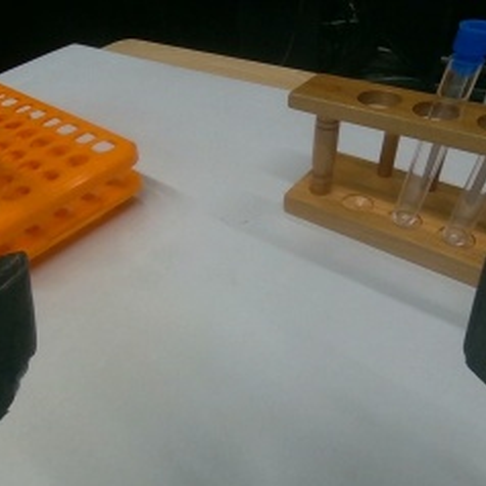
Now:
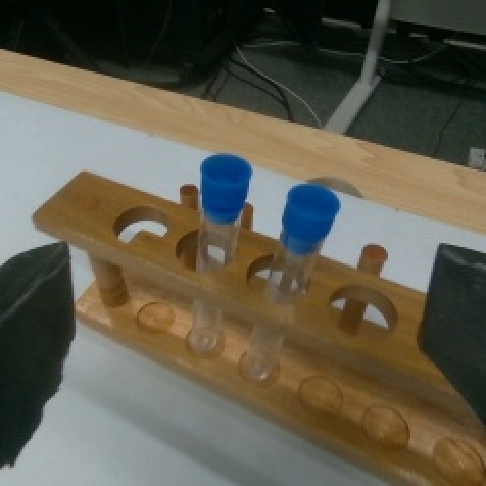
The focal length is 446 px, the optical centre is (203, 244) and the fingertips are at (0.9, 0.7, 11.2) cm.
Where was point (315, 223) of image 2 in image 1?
out of view
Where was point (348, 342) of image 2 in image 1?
out of view
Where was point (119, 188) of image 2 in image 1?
[351, 82]
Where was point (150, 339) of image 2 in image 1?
[356, 216]
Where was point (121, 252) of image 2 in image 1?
[369, 111]
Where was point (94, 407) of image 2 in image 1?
[306, 263]
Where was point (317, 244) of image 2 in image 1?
out of view
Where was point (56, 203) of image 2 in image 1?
[306, 87]
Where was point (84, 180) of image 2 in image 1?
[322, 78]
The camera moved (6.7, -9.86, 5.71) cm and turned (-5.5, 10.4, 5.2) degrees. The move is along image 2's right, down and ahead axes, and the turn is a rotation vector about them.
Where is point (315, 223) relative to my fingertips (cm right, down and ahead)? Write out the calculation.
Match in image 1: out of view, so can't triangulate
Depth by eye ≈ 13.2 cm
Right of the camera = (x − centre x) × depth / focal length = (315 − 203) × 13.2 / 446 = 3.3 cm
Down from the camera = (y − centre y) × depth / focal length = (223 − 244) × 13.2 / 446 = -0.6 cm
Offset = (right, down, depth) − fingertips = (3.3, -0.6, 13.2) − (0.9, 0.7, 11.2) = (2.4, -1.3, 2.0) cm
If I closed now, would that point be between the fingertips? no
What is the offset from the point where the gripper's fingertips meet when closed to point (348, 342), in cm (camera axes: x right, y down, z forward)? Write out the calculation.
Match in image 1: out of view, so can't triangulate
Depth by eye ≈ 14.4 cm
Right of the camera = (x − centre x) × depth / focal length = (348 − 203) × 14.4 / 446 = 4.7 cm
Down from the camera = (y − centre y) × depth / focal length = (342 − 244) × 14.4 / 446 = 3.2 cm
Offset = (right, down, depth) − fingertips = (4.7, 3.2, 14.4) − (0.9, 0.7, 11.2) = (3.8, 2.5, 3.2) cm
If I closed now, would that point be between the fingertips? no
